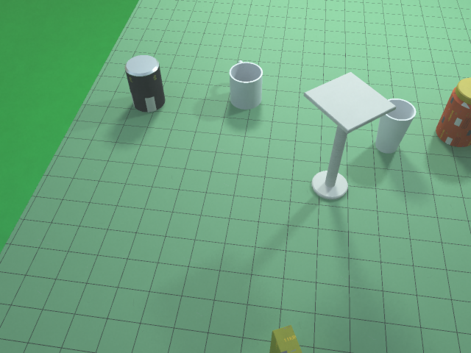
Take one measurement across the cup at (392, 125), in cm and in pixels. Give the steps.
True size: about 11.2 cm
Opposite edges: (381, 150), (405, 100)
Size in the image = sqrt((405 - 381)^2 + (150 - 100)^2) = 55 px
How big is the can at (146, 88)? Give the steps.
True size: about 12.5 cm
Opposite edges: (139, 55), (152, 111)
Size in the image = sqrt((152 - 139)^2 + (111 - 55)^2) = 57 px
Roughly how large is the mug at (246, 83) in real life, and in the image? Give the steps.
True size: about 10.6 cm
Opposite edges: (246, 62), (246, 109)
Size in the image = 109 - 62 = 47 px
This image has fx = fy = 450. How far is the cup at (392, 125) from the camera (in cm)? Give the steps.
Distance from the camera = focal length * true size / size in the image = 450 * 11.2 / 55 = 91.6 cm
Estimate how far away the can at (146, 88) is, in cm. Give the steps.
Distance from the camera = focal length * true size / size in the image = 450 * 12.5 / 57 = 98.7 cm
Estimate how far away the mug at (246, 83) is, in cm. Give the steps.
Distance from the camera = focal length * true size / size in the image = 450 * 10.6 / 47 = 101.5 cm
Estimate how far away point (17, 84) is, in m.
2.295
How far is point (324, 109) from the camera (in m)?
0.713
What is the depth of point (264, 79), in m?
1.118
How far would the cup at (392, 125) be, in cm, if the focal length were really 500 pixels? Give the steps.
Distance from the camera = focal length * true size / size in the image = 500 * 11.2 / 55 = 101.8 cm
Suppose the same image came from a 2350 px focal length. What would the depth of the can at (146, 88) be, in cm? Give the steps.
Distance from the camera = focal length * true size / size in the image = 2350 * 12.5 / 57 = 515.4 cm
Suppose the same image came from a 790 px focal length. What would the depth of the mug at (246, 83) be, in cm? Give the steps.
Distance from the camera = focal length * true size / size in the image = 790 * 10.6 / 47 = 178.2 cm
